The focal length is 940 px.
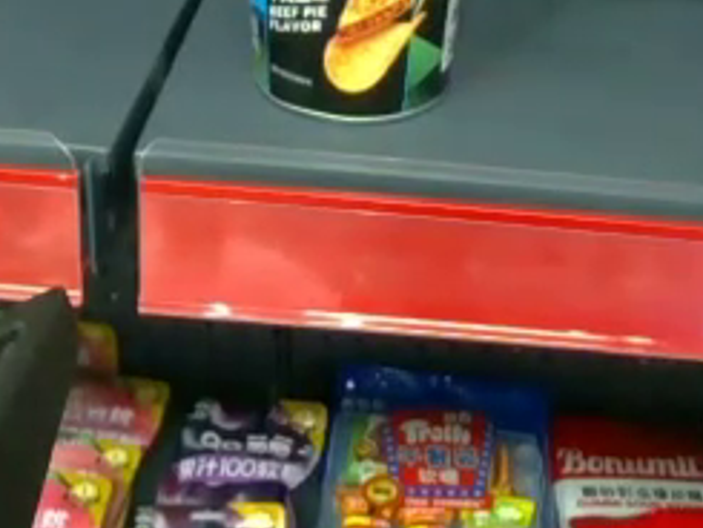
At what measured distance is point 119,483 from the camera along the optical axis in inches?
25.15

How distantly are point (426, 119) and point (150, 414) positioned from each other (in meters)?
0.471

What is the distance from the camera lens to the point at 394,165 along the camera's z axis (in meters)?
0.276

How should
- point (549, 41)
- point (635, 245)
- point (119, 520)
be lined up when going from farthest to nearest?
point (119, 520) → point (549, 41) → point (635, 245)

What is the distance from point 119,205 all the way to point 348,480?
0.397 meters

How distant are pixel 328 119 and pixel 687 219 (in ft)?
0.361

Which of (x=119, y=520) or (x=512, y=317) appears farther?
(x=119, y=520)

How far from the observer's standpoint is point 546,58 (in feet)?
1.105

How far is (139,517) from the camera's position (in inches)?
25.31

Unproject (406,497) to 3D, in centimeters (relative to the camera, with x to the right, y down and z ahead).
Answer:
(3.6, 16.0, 63.0)

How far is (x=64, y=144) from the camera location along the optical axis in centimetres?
28.1

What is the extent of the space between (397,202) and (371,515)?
39.9 cm

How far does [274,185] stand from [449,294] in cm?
5.9

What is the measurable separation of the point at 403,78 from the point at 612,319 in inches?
3.75

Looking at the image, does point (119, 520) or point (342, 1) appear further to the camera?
point (119, 520)

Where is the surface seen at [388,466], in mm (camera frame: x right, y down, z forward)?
(25, 142, 646)

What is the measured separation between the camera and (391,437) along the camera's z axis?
2.184 ft

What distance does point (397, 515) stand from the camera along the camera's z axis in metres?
0.622

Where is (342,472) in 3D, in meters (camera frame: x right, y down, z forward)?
(-0.007, 0.145, 0.645)

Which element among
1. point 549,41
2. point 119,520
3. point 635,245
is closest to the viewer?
point 635,245

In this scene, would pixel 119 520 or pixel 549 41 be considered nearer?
pixel 549 41

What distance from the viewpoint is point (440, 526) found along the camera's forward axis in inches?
24.31

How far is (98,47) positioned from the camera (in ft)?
1.082
